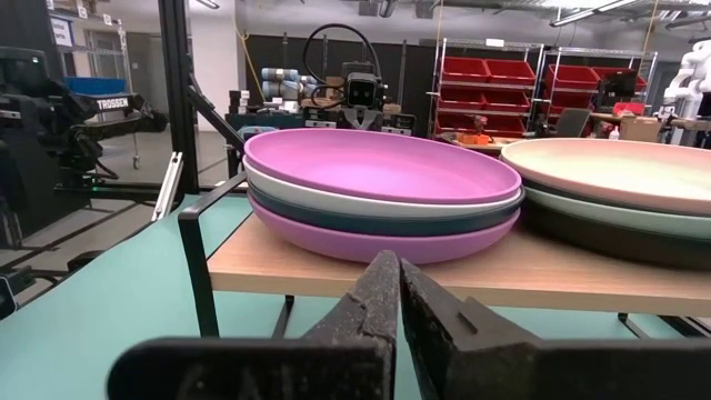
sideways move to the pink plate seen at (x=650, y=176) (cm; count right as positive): 24.3
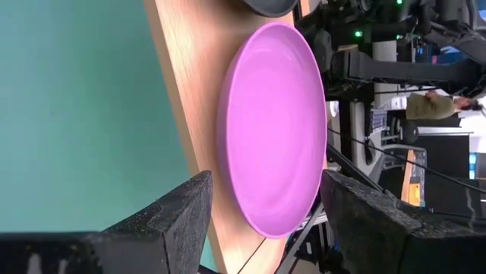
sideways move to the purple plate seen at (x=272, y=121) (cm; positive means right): 1.7
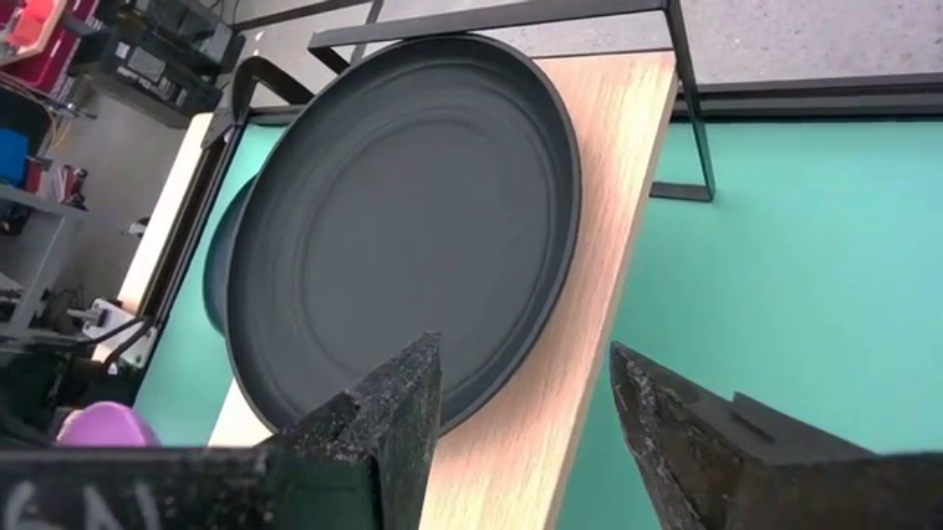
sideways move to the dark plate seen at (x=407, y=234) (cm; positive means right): -4.2
